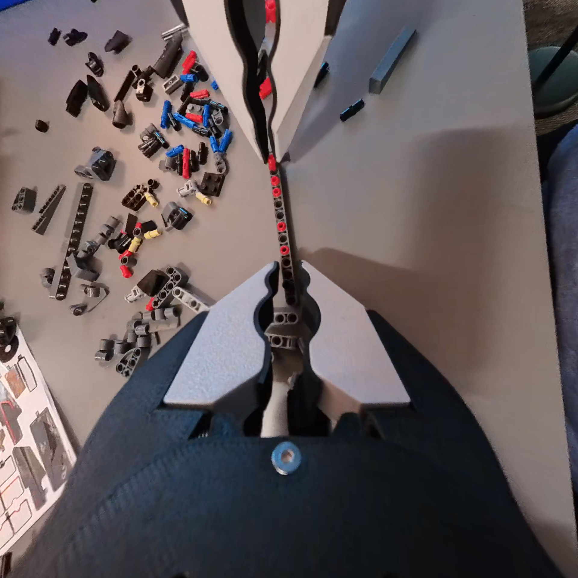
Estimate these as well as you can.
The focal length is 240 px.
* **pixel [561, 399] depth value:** 116 mm
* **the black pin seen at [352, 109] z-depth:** 158 mm
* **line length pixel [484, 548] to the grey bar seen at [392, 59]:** 221 mm
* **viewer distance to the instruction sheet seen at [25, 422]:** 194 mm
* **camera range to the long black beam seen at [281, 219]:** 157 mm
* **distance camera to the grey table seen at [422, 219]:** 143 mm
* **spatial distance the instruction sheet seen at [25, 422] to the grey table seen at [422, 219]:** 330 mm
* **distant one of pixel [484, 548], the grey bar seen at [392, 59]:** the grey bar seen at [392, 59]
